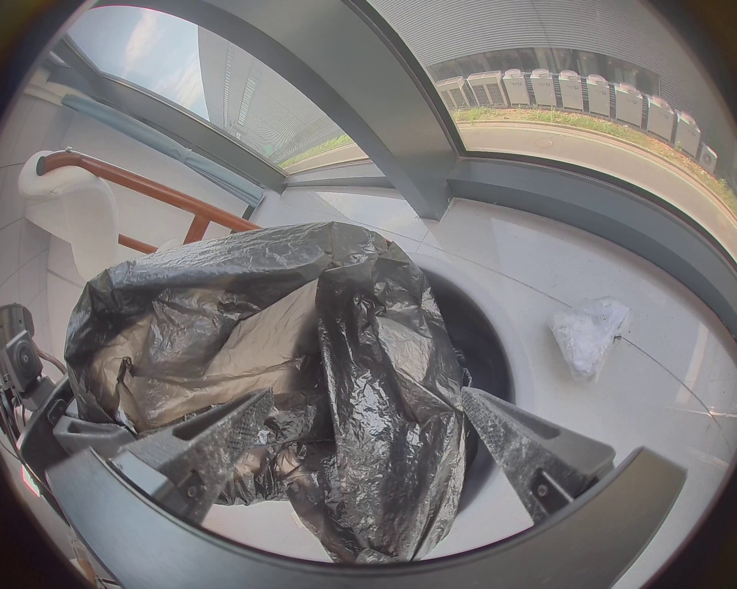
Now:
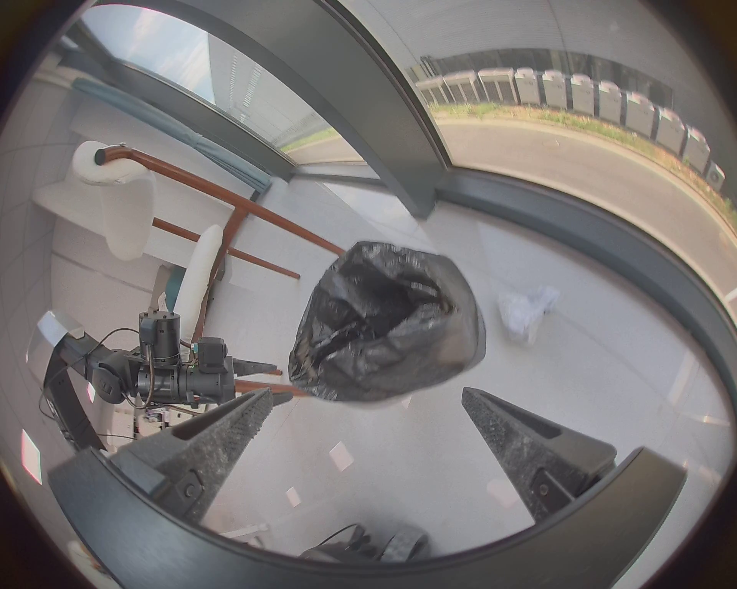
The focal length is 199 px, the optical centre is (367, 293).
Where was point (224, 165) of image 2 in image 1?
[216, 180]
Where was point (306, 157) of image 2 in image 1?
[299, 167]
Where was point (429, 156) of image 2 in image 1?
[439, 141]
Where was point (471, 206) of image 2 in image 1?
[496, 202]
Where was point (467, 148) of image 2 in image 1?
[486, 129]
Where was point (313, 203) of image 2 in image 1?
[305, 214]
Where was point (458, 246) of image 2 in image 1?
[485, 252]
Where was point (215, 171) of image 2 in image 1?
[208, 187]
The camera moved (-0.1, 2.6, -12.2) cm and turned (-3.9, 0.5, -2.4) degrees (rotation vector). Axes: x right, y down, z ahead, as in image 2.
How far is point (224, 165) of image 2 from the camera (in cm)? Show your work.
In image 1: (216, 180)
Lens distortion: too large to triangulate
Depth by eye ≈ 156.4 cm
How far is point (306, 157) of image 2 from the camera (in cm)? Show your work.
In image 1: (299, 167)
Lens distortion: too large to triangulate
Depth by eye ≈ 110.2 cm
